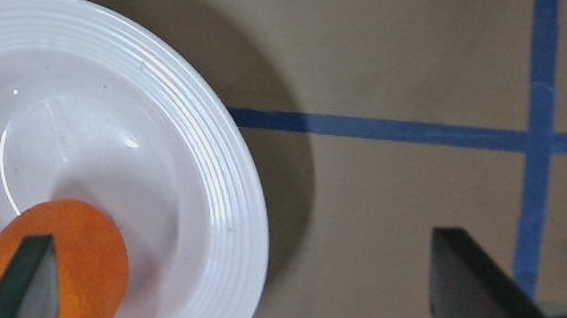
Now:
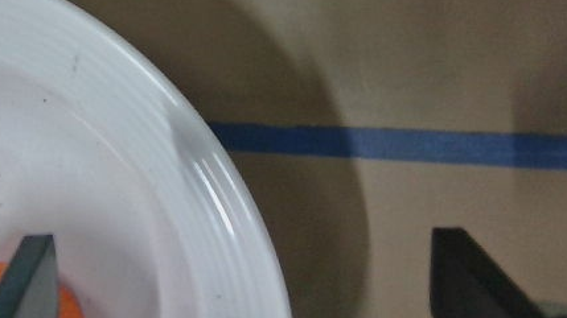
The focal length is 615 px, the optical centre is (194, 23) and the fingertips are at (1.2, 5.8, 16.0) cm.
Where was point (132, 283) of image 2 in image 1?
[157, 214]
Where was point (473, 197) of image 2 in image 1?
[380, 160]
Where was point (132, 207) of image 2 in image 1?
[161, 161]
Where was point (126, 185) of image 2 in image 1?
[157, 146]
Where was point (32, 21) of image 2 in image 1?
[114, 36]
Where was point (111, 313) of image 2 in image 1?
[140, 234]
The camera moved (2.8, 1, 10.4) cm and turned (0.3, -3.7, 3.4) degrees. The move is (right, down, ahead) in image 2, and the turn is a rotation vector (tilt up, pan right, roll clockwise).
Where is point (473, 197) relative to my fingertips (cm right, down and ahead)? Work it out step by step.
Match in image 1: (380, 160)
Lens distortion: small
Corrected for the turn = (380, 160) rotated by (-0.3, 3.7, -3.4) degrees = (433, 154)
Parallax in y = 154 - 197 = -43 px
Pixels from centre = 154 - 23 = 131 px
Depth = (focal length * move down - pixels from centre * move ahead) / parallax = (615 * 1 - 131 * 10.4) / (-43) = (615 - 1362.4) / (-43) = -747.4 / (-43) = 17.4 cm
Right of the camera = (x - centre x) * depth / focal length = (473 - 194) * 17.4 / 615 = 7.9 cm
Down from the camera = (y - centre y) * depth / focal length = (197 - 23) * 17.4 / 615 = 4.9 cm
Offset = (right, down, depth) - fingertips = (7.9, 4.9, 17.4) - (1.2, 5.8, 16.0) = (6.7, -0.9, 1.4) cm
Between the fingers? no
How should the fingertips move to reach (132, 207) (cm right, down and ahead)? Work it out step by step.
Match in image 1: (161, 161)
Lens distortion: small
Corrected for the turn = (161, 161) rotated by (-0.3, 3.7, -3.4) degrees = (209, 165)
Parallax in x = 209 - 132 = 77 px
Pixels from centre = 209 - 194 = 15 px
Depth = (focal length * move right - pixels from centre * move ahead) / parallax = (615 * 2.8 - 15 * 10.4) / 77 = (1722 - 156) / 77 = 1566 / 77 = 20.3 cm
Right of the camera = (x - centre x) * depth / focal length = (132 - 194) * 20.3 / 615 = -2.0 cm
Down from the camera = (y - centre y) * depth / focal length = (207 - 23) * 20.3 / 615 = 6.1 cm
Offset = (right, down, depth) - fingertips = (-2.0, 6.1, 20.3) - (1.2, 5.8, 16.0) = (-3.2, 0.3, 4.3) cm
Between the fingers? no
